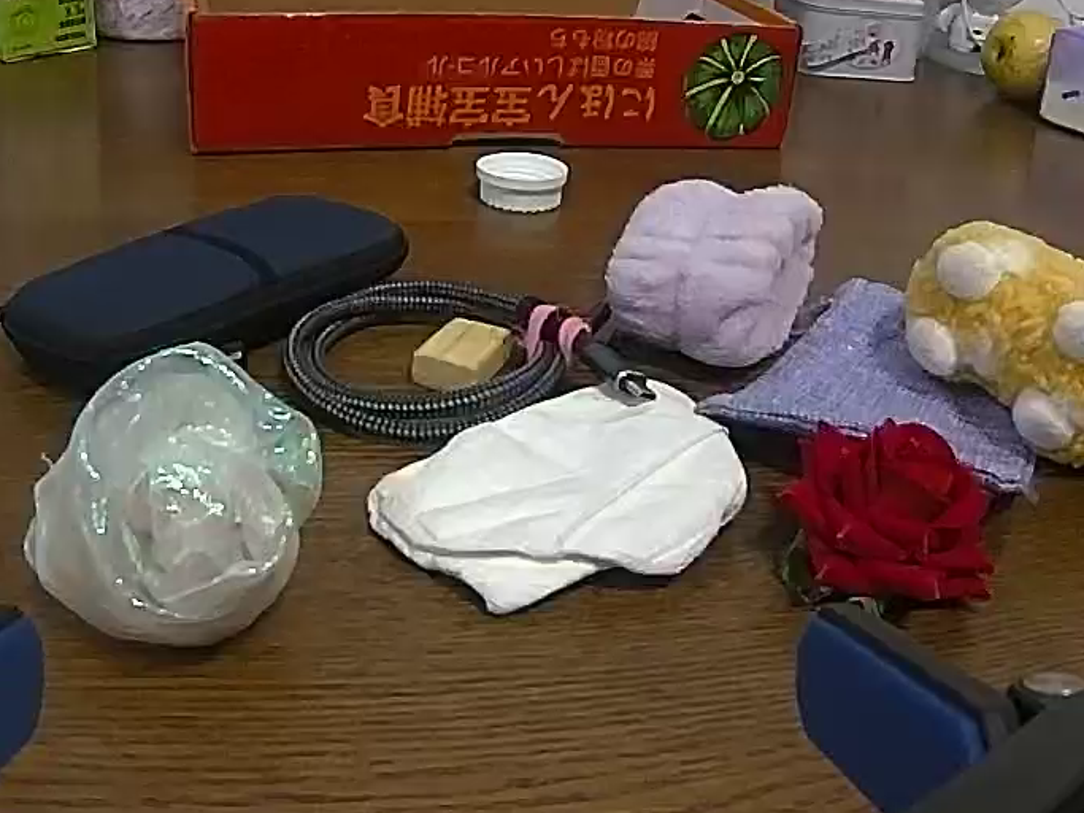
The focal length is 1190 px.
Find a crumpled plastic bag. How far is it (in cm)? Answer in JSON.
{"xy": [176, 494], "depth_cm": 23.4}
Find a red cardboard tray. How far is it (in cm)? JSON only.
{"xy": [492, 86], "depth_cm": 59.0}
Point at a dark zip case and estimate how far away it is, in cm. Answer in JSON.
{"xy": [202, 283], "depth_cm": 37.5}
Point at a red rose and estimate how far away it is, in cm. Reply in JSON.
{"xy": [887, 515], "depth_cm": 27.4}
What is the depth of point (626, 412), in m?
0.342
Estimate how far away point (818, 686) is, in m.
0.133
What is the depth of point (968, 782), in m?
0.079
